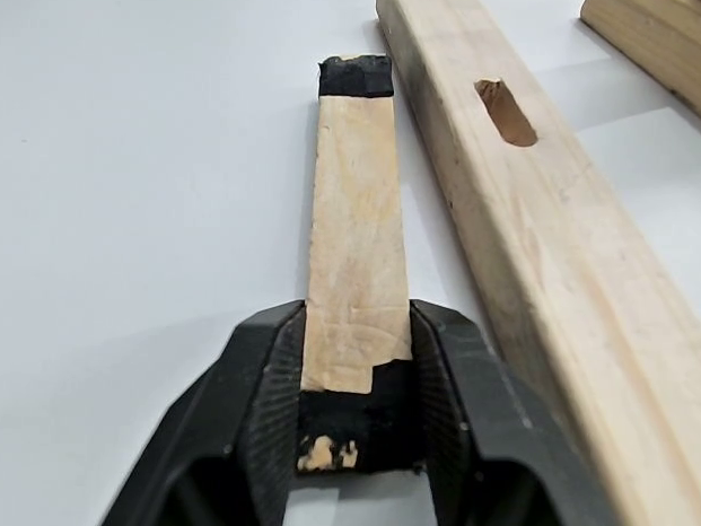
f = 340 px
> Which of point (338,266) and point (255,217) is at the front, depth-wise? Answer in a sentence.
The closer one is point (338,266).
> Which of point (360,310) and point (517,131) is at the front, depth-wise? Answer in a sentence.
The closer one is point (360,310).
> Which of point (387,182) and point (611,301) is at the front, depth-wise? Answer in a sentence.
The closer one is point (611,301).
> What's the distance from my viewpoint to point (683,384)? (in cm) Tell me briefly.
Roughly 7.5 centimetres.
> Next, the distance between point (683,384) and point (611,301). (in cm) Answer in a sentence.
That's roughly 2.3 centimetres.
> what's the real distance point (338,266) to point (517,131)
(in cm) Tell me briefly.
9.0 centimetres
